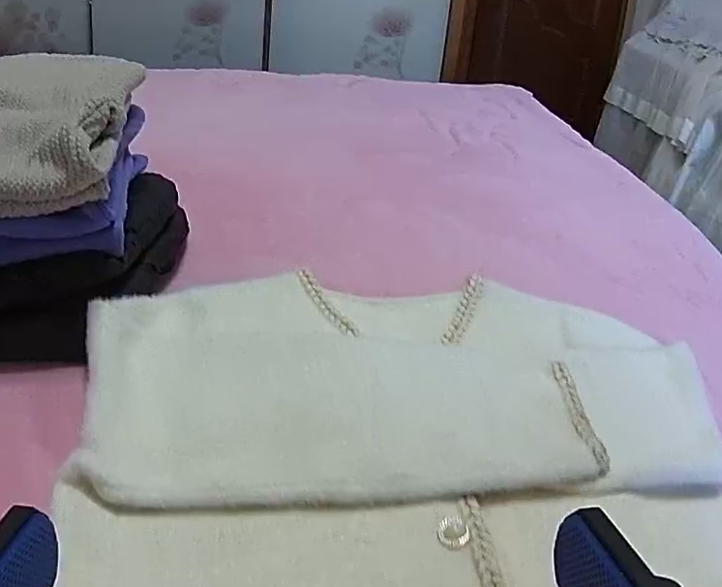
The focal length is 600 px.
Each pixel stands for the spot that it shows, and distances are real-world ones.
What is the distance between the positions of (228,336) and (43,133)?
24.4cm

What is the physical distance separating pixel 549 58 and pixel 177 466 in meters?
3.111

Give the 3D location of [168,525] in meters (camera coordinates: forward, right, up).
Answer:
(0.350, -0.122, -0.149)

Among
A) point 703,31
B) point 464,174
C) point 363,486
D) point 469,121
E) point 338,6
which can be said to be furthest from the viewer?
point 338,6

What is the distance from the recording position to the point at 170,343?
0.500 meters

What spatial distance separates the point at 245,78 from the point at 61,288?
1165mm

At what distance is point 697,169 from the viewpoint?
1.478 meters

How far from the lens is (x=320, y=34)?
85.88 inches

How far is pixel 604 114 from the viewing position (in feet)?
6.869

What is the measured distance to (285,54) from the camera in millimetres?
2208

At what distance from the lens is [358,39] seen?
7.240 ft

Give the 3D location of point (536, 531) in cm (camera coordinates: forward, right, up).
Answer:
(38.4, 12.7, -16.3)

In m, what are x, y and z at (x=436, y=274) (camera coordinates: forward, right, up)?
(0.687, 0.088, 0.022)

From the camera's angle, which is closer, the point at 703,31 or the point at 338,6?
the point at 703,31

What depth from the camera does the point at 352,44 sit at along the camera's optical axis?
7.273ft

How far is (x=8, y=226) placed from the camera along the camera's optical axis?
0.459 metres

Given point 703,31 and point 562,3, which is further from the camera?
point 562,3

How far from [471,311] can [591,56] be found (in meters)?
2.915

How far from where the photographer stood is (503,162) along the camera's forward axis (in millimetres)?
1073

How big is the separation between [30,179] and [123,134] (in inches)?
4.31

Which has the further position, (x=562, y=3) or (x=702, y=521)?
(x=562, y=3)

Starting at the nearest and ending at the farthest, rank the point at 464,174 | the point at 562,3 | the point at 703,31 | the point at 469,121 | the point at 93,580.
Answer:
1. the point at 93,580
2. the point at 464,174
3. the point at 469,121
4. the point at 703,31
5. the point at 562,3

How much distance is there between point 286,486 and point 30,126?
0.371 m
